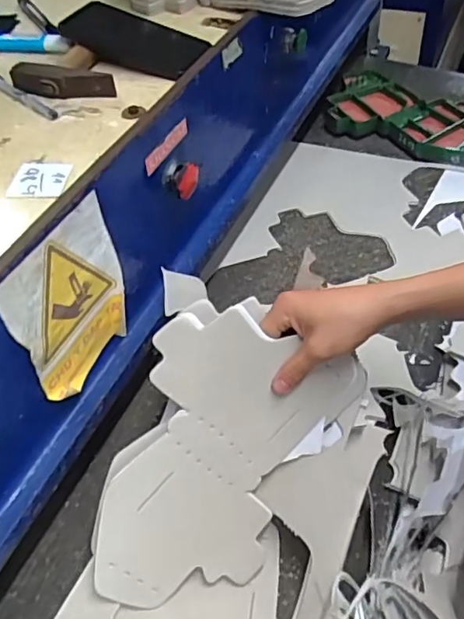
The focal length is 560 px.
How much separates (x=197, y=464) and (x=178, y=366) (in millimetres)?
98

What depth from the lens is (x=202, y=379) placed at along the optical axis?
1.708 ft

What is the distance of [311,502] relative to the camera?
540 mm

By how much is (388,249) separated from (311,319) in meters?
0.380

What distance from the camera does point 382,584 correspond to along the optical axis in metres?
0.512

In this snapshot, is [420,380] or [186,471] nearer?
[186,471]

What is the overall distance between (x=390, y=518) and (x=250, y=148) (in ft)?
1.656

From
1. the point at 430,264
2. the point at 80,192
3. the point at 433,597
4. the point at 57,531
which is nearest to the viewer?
the point at 80,192

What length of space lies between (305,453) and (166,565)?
0.543 ft

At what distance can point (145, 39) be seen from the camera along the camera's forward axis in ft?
1.984

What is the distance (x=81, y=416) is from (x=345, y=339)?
26.4 cm

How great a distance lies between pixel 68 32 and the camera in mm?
589

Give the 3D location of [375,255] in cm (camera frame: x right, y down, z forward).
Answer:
(20.9, -7.9, 80.7)

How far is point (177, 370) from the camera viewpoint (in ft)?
1.676

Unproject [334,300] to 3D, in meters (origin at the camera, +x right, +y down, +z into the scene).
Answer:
(0.091, -0.009, 0.493)

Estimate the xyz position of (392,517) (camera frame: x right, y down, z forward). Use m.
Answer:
(0.165, 0.213, 0.589)

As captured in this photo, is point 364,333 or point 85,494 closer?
point 364,333

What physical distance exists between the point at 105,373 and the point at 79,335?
6.5 cm

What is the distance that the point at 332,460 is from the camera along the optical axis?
54.7 cm

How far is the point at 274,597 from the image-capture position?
1.784 feet

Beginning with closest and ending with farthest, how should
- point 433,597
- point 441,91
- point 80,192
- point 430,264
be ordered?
point 80,192 → point 433,597 → point 430,264 → point 441,91

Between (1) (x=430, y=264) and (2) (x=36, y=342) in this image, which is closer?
(2) (x=36, y=342)

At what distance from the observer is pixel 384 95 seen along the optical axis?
1.016 metres
